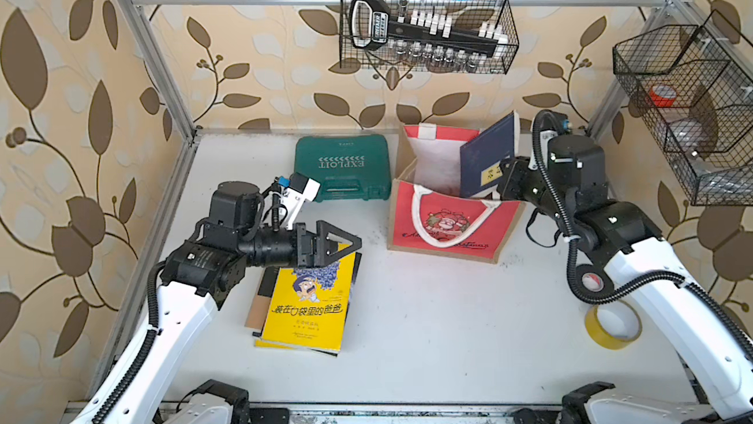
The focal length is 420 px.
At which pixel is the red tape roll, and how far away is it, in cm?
(661, 95), 81.6 cm
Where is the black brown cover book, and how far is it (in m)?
(255, 318), 0.792 m
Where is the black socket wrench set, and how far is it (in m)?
(424, 33), 0.844 m
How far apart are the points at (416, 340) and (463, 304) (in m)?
0.127
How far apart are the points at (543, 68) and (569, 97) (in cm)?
14.4
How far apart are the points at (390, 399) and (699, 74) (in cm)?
85.6
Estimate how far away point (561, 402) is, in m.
0.694
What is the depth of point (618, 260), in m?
0.496
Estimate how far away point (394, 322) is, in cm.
89.2
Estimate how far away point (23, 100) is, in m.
0.679
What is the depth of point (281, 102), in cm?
117.2
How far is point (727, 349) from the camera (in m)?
0.417
